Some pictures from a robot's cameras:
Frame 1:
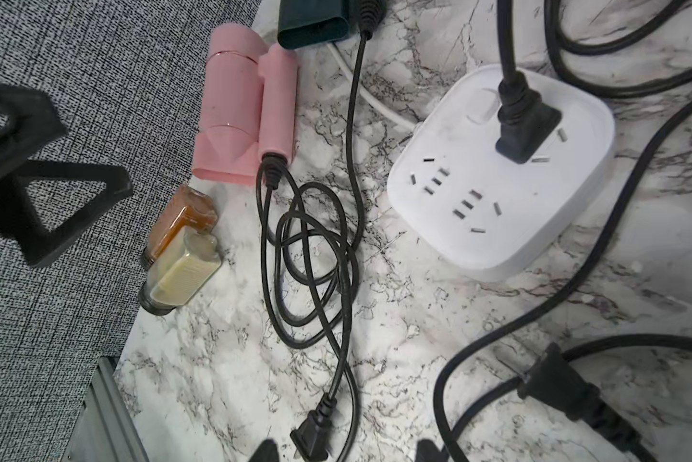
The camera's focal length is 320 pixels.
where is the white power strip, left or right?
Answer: Right
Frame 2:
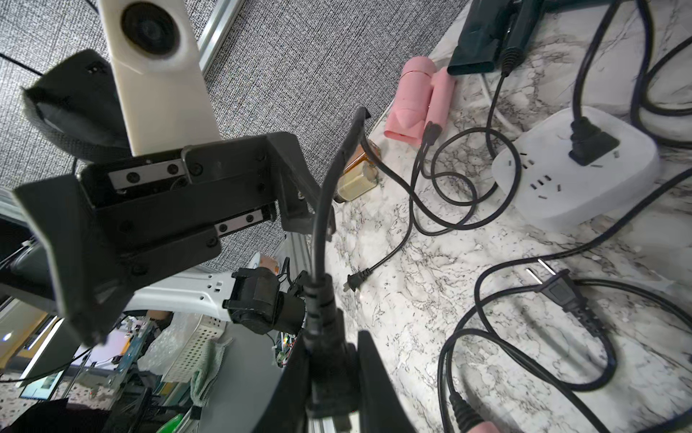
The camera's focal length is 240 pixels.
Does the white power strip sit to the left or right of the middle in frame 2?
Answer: Right
